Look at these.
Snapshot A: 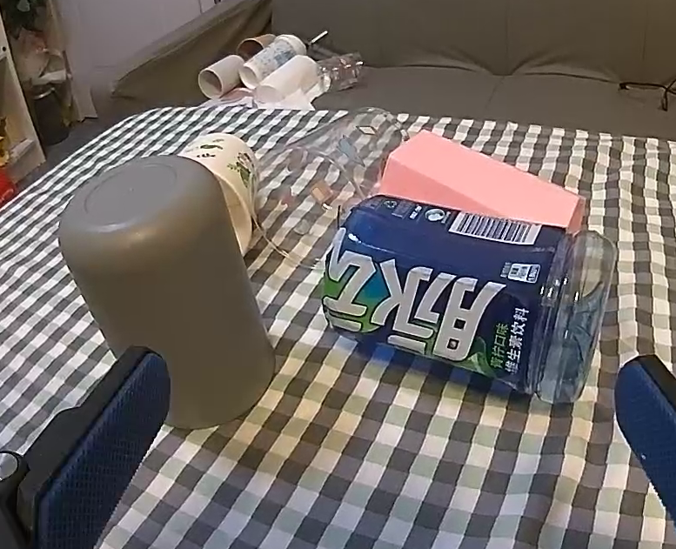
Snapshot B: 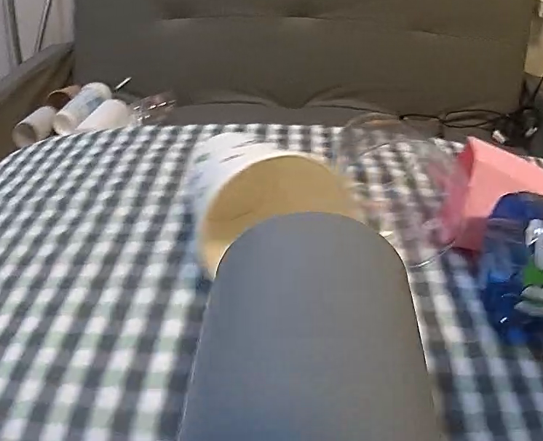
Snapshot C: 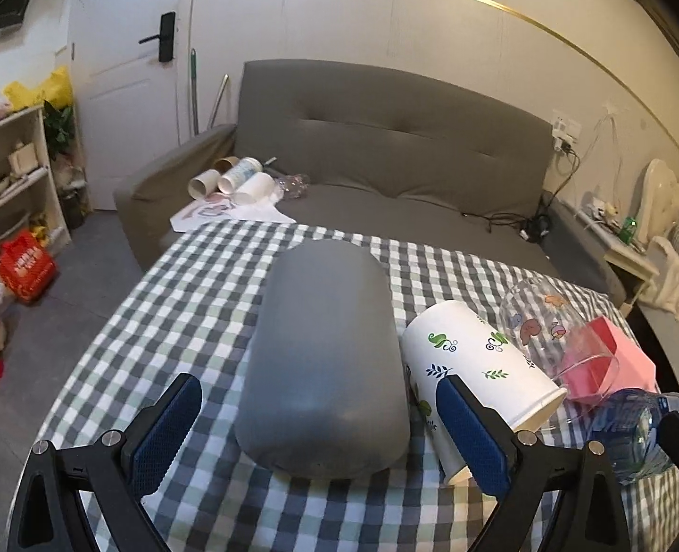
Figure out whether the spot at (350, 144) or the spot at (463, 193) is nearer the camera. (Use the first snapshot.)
The spot at (463, 193).
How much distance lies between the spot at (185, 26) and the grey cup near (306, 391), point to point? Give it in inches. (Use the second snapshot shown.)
43.4 in.
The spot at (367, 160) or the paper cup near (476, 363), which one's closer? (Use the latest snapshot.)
The paper cup near (476, 363).
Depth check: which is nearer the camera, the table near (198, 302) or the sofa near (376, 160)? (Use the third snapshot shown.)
The table.
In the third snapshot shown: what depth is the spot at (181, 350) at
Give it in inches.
6.3 in.
